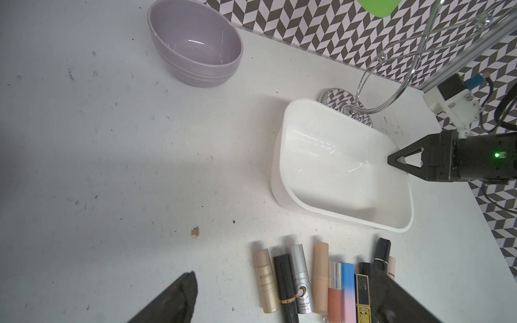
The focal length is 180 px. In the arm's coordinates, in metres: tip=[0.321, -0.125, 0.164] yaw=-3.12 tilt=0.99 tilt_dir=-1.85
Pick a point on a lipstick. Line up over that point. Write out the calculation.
Lipstick: pixel (282, 266)
Spot straight below the gripper: (224, 271)
Offset right in the picture ≈ 0.072 m
Offset up in the picture ≈ 0.005 m
Picture right, in the arm's axes = (cos(yaw), sin(yaw)) = (cos(-3.12), sin(-3.12)) = (-1.000, -0.022)
Picture up, in the arm's axes = (-sin(yaw), cos(yaw)) = (0.022, -1.000)
Move = offset right × picture right + offset up × picture up = 0.072 × (-1.000, -0.022) + 0.005 × (0.022, -1.000) = (-0.072, -0.007) m
Goal = tip + move = (0.321, -0.125) + (-0.072, -0.007) = (0.249, -0.132) m
Distance to move = √((-0.072)² + (-0.007)²) = 0.072 m
Lined up to begin with (within 0.02 m)? 0.072 ≥ 0.02, so no
